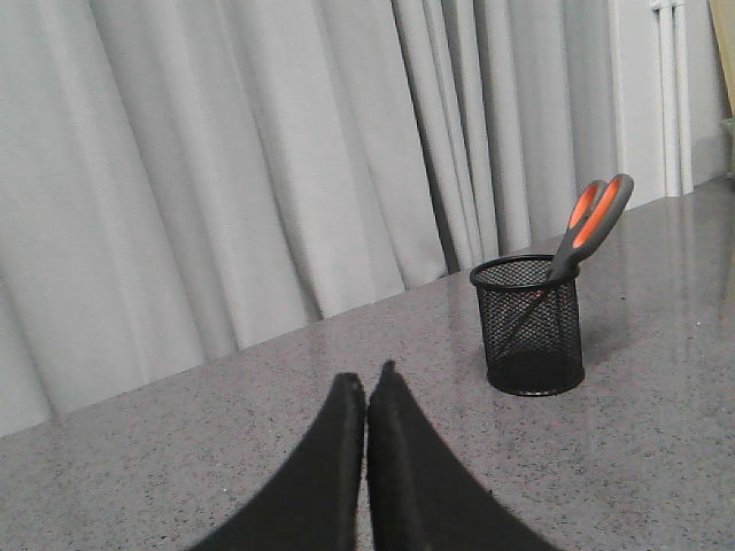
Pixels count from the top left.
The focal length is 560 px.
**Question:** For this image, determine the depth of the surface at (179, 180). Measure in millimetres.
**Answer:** Roughly 624 millimetres

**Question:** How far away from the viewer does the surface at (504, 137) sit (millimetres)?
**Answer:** Roughly 858 millimetres

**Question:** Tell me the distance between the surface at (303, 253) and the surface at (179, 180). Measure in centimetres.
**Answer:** Roughly 17.3 centimetres

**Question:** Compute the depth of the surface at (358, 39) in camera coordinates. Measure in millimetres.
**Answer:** Roughly 729 millimetres

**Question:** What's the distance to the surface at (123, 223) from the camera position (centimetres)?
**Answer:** Roughly 56.6 centimetres

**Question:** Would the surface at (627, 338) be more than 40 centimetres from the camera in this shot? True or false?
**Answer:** True

